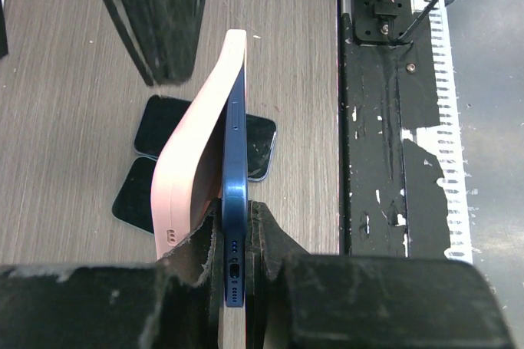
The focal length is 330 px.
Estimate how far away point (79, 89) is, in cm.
37.3
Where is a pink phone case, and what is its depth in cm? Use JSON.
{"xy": [194, 142], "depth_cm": 10.3}
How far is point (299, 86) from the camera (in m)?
0.381
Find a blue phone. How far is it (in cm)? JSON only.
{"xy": [233, 157], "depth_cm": 10.7}
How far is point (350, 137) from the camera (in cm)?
36.8
